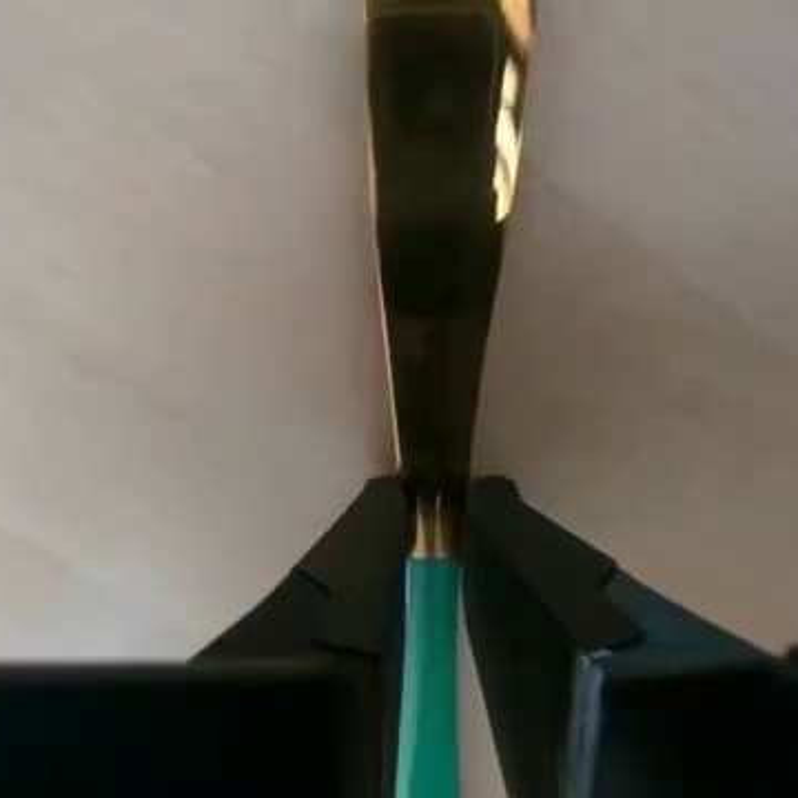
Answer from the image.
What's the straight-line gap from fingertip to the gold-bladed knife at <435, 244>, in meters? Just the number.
0.042
